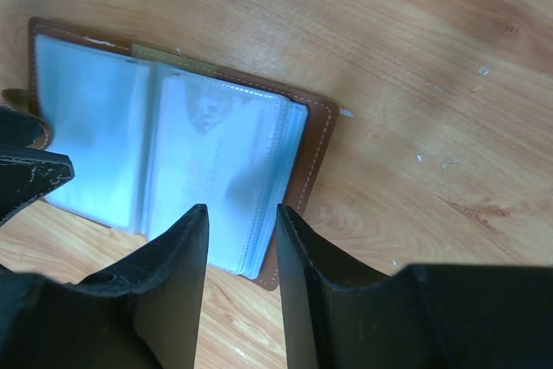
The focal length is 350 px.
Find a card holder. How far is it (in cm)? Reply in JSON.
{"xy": [184, 132], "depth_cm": 16.3}
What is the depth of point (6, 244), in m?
0.24
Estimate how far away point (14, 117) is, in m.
0.17
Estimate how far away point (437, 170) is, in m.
0.15
